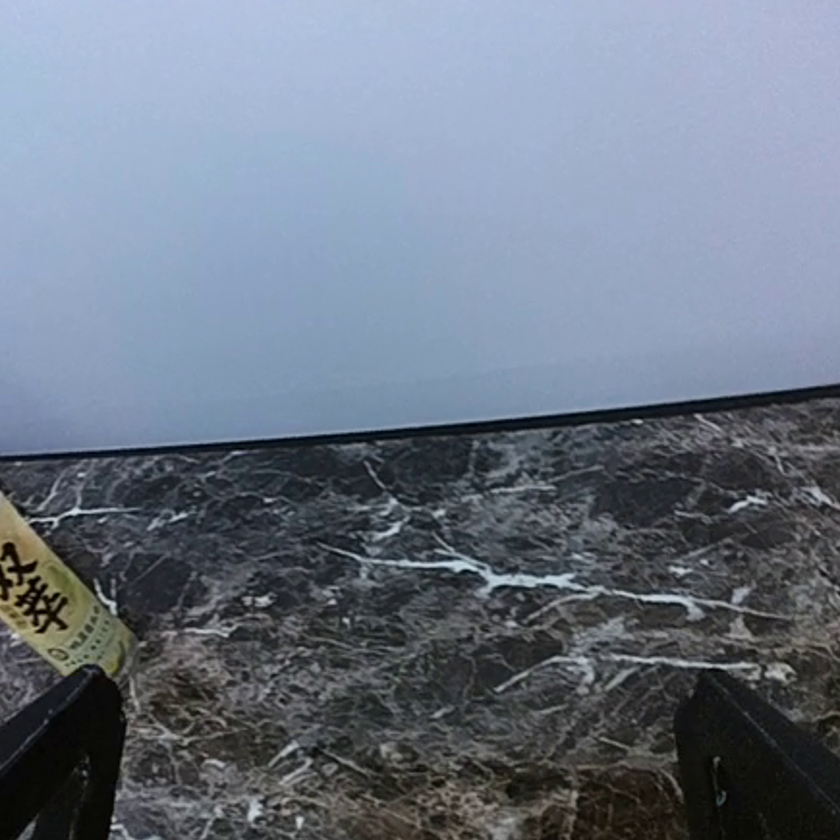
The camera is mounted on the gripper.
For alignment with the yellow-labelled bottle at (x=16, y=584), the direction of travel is left.
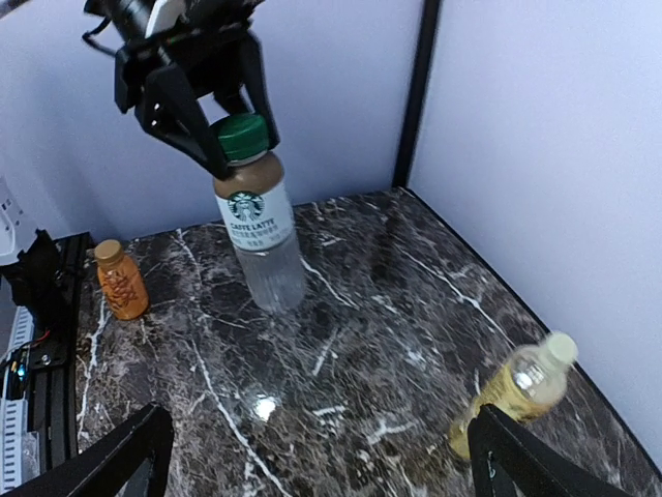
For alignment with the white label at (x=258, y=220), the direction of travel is left.
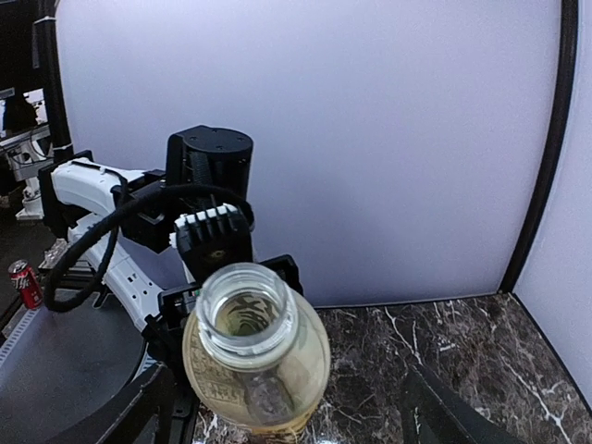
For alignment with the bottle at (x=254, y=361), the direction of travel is left.
